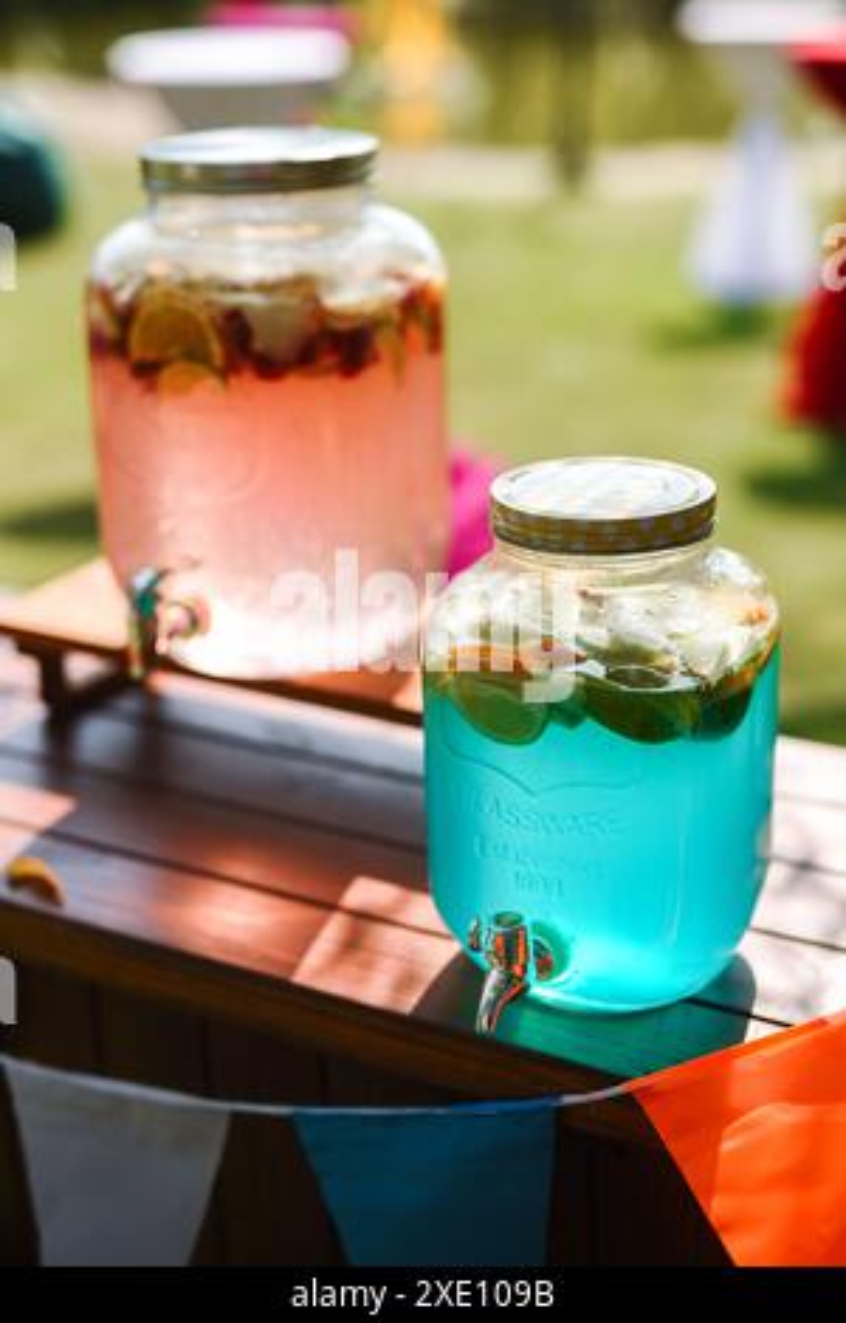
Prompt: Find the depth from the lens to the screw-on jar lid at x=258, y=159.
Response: About 4.9 ft

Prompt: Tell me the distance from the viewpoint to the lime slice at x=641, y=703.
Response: About 4.3 ft

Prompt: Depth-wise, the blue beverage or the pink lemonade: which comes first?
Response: The blue beverage

